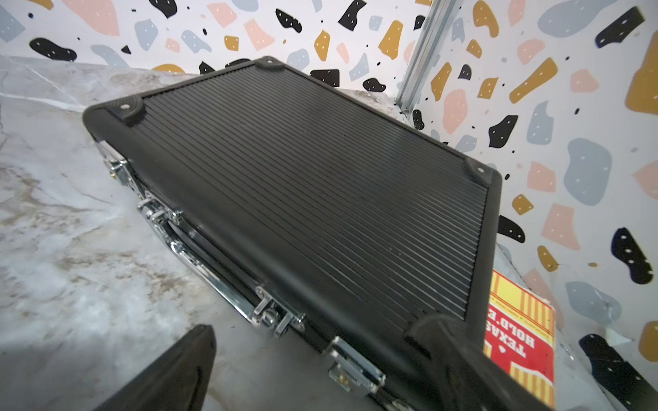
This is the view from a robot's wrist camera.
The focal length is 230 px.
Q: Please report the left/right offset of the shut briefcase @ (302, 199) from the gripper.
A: left by 15 mm
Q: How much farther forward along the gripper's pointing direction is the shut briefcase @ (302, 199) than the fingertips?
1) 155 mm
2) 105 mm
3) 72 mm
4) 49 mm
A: 3)
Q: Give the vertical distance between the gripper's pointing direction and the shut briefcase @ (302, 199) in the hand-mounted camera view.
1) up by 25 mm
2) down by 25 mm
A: 1)
